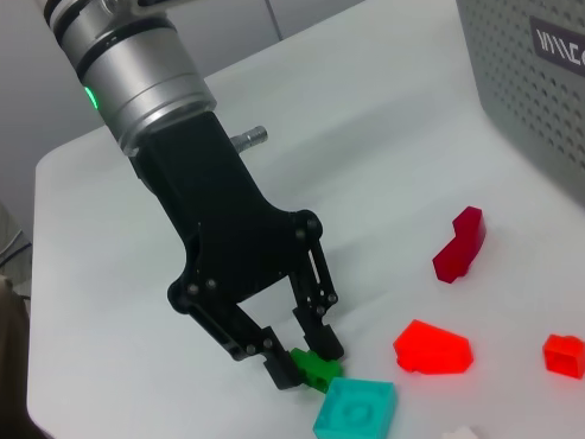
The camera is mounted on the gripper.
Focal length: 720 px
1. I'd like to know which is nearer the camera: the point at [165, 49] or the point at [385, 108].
The point at [165, 49].
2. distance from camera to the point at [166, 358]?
Around 44.0 centimetres.
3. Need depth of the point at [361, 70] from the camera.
Around 66.3 centimetres.
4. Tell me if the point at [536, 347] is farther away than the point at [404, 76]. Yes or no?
No.
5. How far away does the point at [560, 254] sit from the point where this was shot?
Around 39.8 centimetres.
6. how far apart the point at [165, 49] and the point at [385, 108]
Around 26.8 centimetres.
